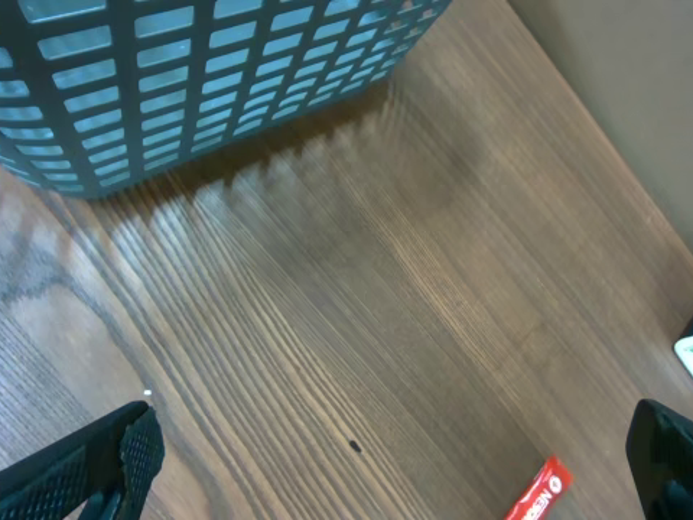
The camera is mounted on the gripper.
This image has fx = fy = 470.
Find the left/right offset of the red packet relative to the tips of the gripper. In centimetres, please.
right: 15.6 cm

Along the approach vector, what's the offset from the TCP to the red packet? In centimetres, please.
24.4 cm

